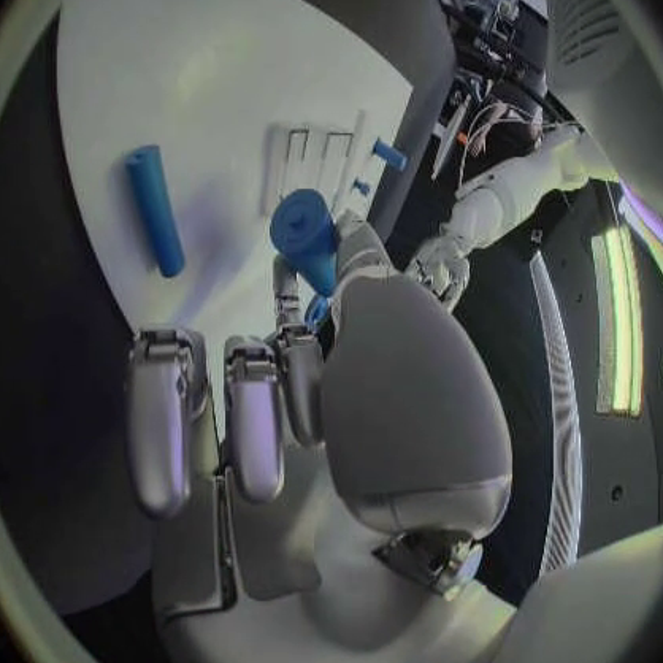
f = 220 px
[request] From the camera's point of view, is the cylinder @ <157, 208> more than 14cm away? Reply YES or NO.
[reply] NO
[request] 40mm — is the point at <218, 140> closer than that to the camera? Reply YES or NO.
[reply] NO
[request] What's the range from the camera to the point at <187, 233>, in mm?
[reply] 100mm
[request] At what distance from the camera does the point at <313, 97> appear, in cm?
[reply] 11.6cm
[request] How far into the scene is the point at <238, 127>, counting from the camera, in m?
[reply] 0.089m
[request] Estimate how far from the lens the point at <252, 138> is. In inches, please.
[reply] 4.0in
